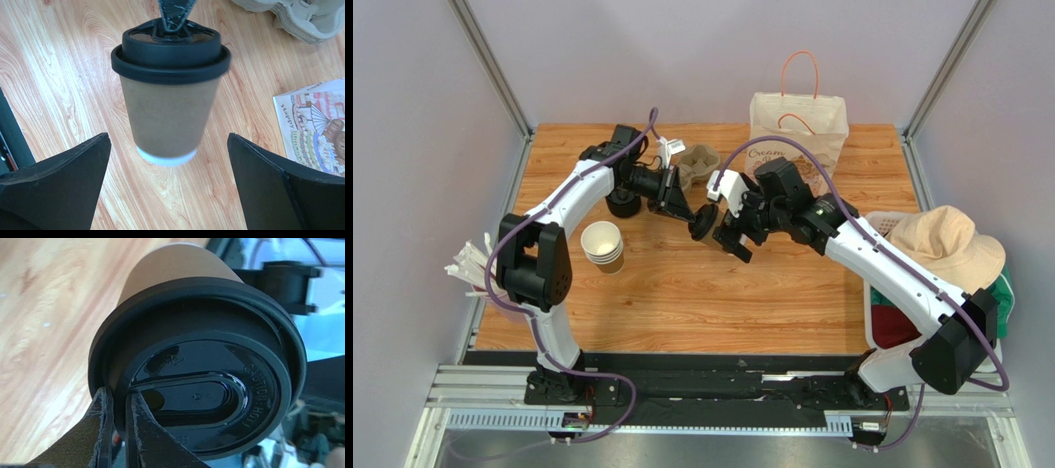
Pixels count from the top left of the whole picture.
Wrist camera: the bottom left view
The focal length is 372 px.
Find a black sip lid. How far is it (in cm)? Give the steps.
Position in the image: (196, 367)
Edges: (117, 306), (275, 425)
Apparent span = √((275 - 117)² + (425 - 306)²) = 198 px
Actual span ≈ 8.1 cm
Depth = focal length · actual span / apparent span = 372 · 8.1 / 198 = 15.2 cm
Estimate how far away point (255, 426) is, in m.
0.15
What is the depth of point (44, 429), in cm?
35.6
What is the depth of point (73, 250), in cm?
34.9
